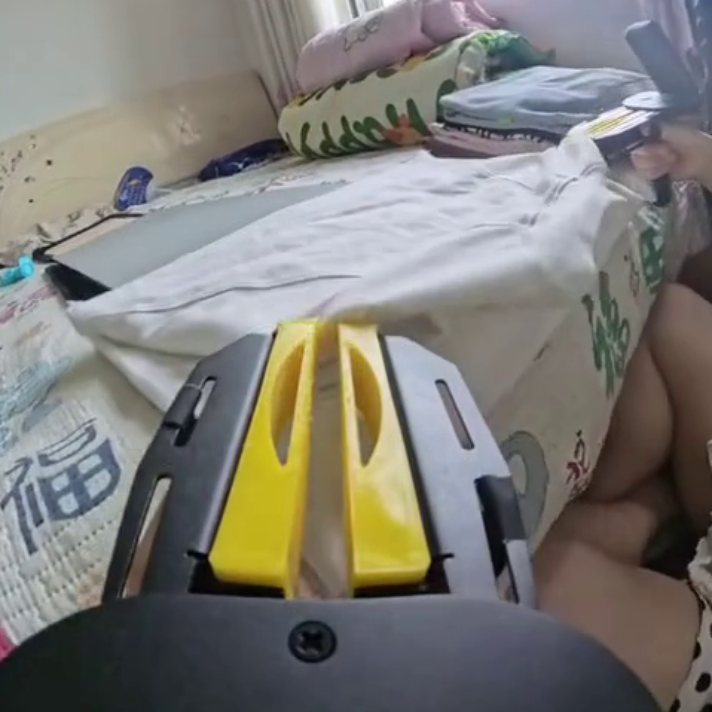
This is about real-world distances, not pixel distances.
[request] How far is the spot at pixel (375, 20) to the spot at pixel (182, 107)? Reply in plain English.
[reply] Straight-line distance, the spot at pixel (375, 20) to the spot at pixel (182, 107): 7.8 feet.
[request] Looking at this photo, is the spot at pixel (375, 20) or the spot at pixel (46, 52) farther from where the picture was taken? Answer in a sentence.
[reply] Out of the spot at pixel (375, 20) and the spot at pixel (46, 52), the one further from the camera is the spot at pixel (46, 52).
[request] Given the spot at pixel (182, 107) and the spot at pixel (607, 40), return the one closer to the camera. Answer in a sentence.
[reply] The nearer to the camera, of the spot at pixel (182, 107) and the spot at pixel (607, 40), is the spot at pixel (607, 40).
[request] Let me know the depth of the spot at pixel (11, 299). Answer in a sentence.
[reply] The z-distance from the camera to the spot at pixel (11, 299) is 4.2 feet.
